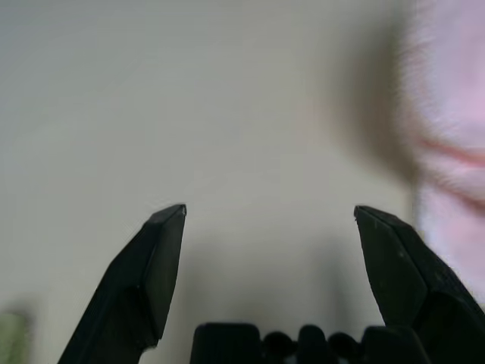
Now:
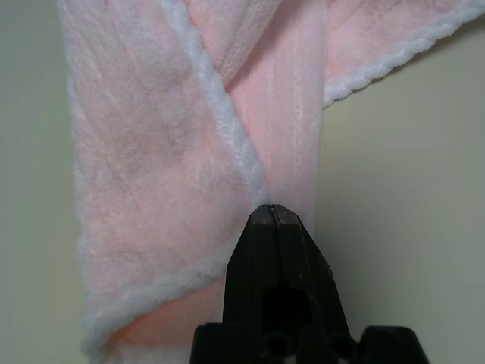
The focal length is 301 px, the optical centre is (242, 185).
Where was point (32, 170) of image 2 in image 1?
[86, 173]
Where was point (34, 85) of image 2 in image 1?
[99, 105]
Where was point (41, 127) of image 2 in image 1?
[100, 140]
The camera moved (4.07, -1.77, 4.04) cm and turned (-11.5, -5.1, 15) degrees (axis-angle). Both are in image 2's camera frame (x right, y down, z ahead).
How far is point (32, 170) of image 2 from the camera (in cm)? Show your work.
Match in image 1: (86, 173)
Lens distortion: small
Without the rotation = (86, 173) rotated by (11.5, 5.1, -15) degrees = (111, 151)
Shift in x = 111 - 32 = 79 px
Pixels from centre = 111 - 242 = -131 px
Depth = (focal length * move right - pixels from centre * move ahead) / shift = (301 * 4.07 - (-131) * 4.04) / 79 = (1225.07 - (-529.24)) / 79 = 1754.31 / 79 = 22.2 cm
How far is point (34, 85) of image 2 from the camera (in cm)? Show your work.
Match in image 1: (99, 105)
Lens distortion: small
Without the rotation = (99, 105) rotated by (11.5, 5.1, -15) degrees = (99, 80)
Shift in x = 99 - 34 = 65 px
Pixels from centre = 99 - 242 = -143 px
Depth = (focal length * move right - pixels from centre * move ahead) / shift = (301 * 4.07 - (-143) * 4.04) / 65 = (1225.07 - (-577.72)) / 65 = 1802.79 / 65 = 27.7 cm
